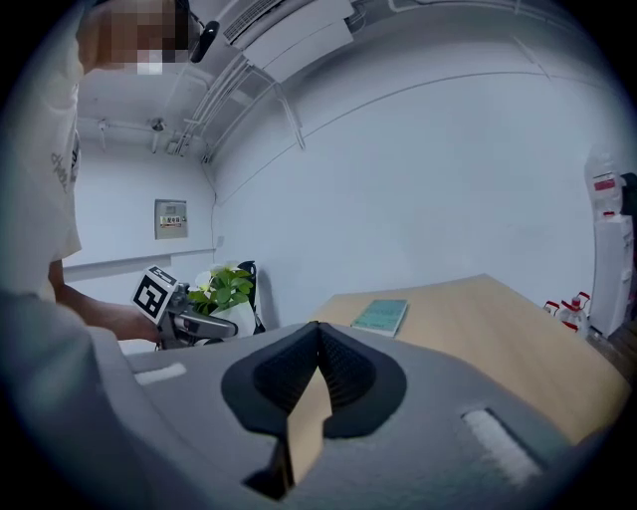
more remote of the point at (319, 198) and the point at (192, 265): The point at (192, 265)
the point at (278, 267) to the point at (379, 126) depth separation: 23.8 inches
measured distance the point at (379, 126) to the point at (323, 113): 20.5 inches
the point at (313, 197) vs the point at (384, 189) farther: The point at (313, 197)
